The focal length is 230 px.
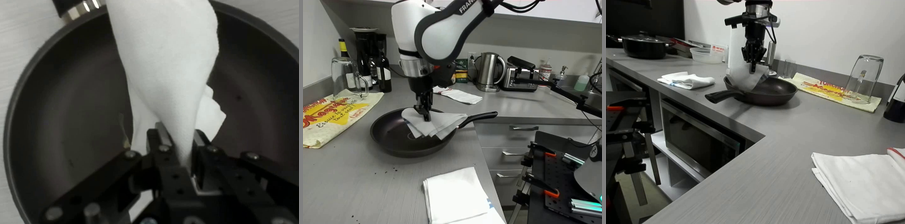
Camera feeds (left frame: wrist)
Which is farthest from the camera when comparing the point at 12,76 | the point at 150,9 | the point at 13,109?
the point at 12,76

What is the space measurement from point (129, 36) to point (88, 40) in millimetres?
101

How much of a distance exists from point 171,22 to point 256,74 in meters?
0.144

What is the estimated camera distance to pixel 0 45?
26.7 cm

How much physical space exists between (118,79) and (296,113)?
18.3 centimetres

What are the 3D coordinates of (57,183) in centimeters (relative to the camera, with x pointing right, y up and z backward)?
(-10.8, -8.5, -26.8)

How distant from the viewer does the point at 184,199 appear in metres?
0.085

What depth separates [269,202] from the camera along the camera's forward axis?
3.42 inches

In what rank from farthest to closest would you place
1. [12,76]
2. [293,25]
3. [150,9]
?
[12,76]
[293,25]
[150,9]

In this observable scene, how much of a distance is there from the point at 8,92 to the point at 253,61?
0.281 m

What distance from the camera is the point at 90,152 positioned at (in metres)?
0.282

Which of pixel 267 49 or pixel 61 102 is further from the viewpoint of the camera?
pixel 61 102

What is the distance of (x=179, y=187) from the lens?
9.2cm

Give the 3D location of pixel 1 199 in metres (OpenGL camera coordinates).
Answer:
(-0.212, -0.126, -0.317)

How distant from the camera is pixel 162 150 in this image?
5.04 inches

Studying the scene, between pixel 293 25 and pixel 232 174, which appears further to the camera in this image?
pixel 293 25

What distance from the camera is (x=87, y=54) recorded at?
0.244 meters

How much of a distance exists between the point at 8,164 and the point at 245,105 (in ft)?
0.821

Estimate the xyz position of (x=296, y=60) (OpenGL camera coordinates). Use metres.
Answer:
(0.119, 0.041, -0.200)

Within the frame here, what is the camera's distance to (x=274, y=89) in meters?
0.241

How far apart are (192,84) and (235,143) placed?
154 millimetres

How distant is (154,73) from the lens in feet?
0.463
